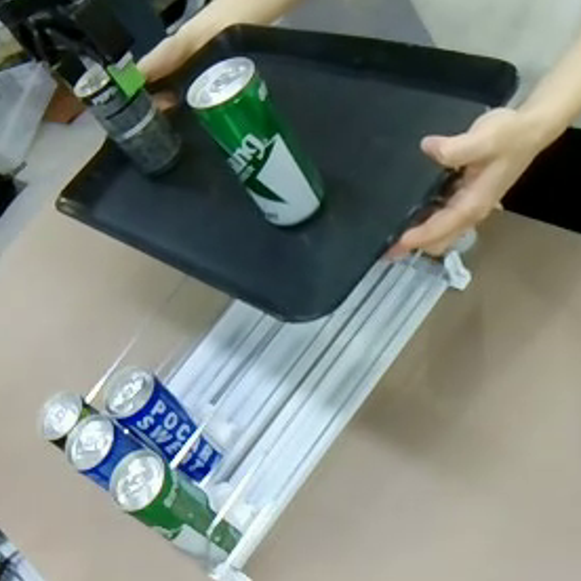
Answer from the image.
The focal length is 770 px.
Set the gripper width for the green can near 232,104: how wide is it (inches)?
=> Around 2.0 inches, I'd say.
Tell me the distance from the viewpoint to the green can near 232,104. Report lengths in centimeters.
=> 50.7 centimeters, roughly.
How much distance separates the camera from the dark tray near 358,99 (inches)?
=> The depth is 25.9 inches.
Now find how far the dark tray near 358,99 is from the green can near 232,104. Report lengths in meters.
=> Just about 0.182 meters.
